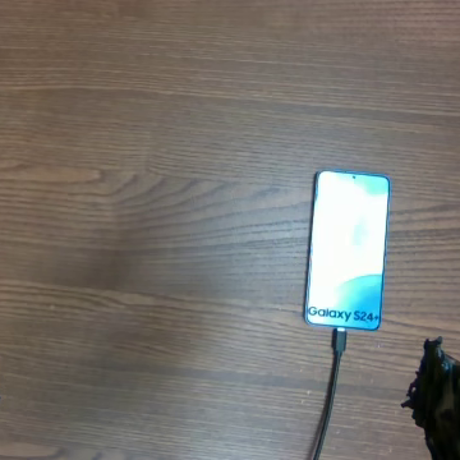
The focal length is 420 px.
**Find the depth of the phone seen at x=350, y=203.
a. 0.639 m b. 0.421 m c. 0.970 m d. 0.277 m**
b

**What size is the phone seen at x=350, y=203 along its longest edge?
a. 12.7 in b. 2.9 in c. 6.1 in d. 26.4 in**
c

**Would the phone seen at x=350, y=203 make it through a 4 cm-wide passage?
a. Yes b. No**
b

